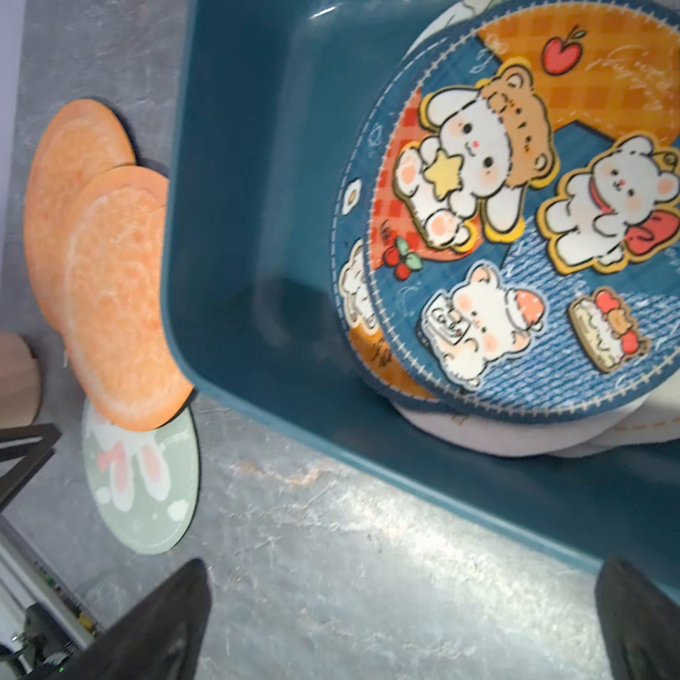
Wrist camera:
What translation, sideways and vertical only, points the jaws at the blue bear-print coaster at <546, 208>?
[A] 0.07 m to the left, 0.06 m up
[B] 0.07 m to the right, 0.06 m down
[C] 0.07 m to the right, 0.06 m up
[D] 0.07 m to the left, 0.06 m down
[C] 0.07 m to the right, 0.06 m up

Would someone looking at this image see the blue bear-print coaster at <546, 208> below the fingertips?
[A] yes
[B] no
[B] no

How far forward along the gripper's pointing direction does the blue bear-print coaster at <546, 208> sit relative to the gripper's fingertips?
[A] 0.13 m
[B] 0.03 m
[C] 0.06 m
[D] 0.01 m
[A] 0.13 m

